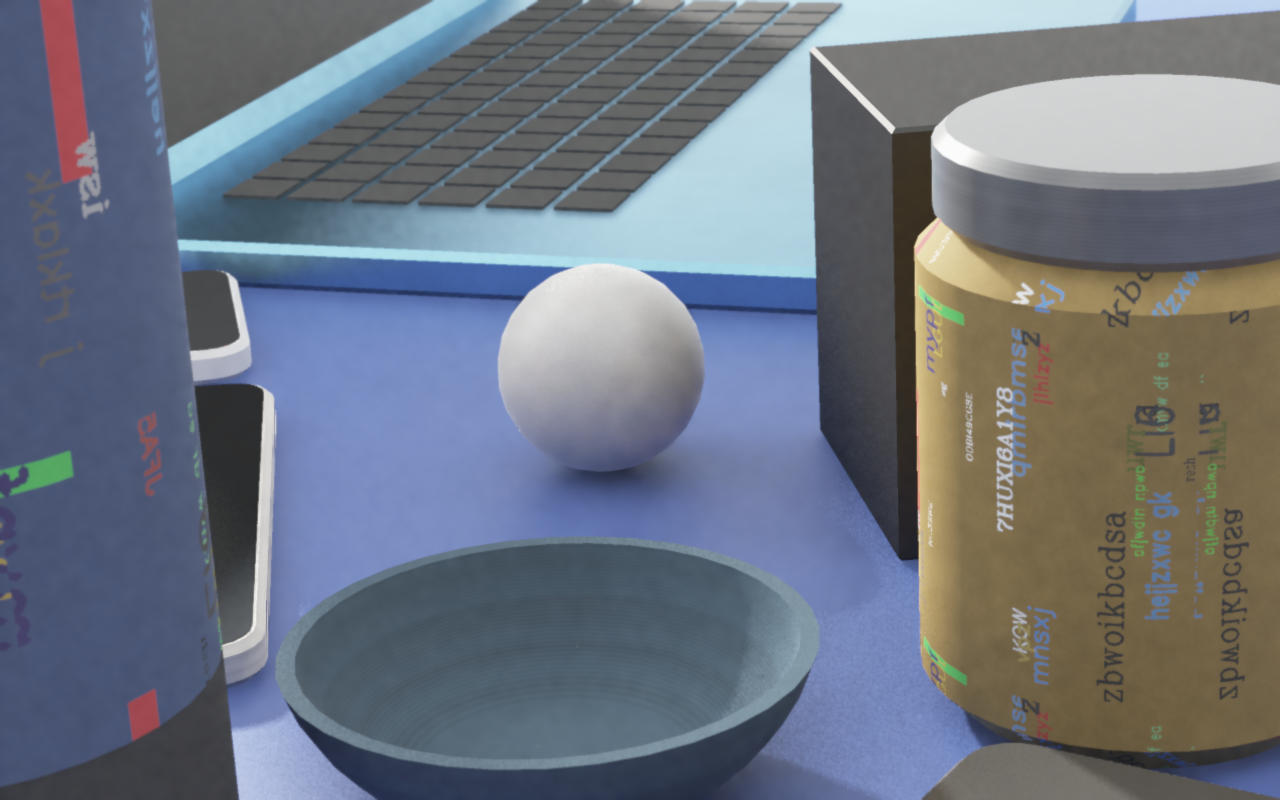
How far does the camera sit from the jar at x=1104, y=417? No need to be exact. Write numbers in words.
Forty centimetres.

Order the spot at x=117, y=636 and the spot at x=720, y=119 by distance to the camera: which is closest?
The spot at x=117, y=636.

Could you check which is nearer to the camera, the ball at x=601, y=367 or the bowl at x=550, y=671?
The bowl.

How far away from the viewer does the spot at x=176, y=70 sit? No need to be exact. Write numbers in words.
Seventy-six centimetres.

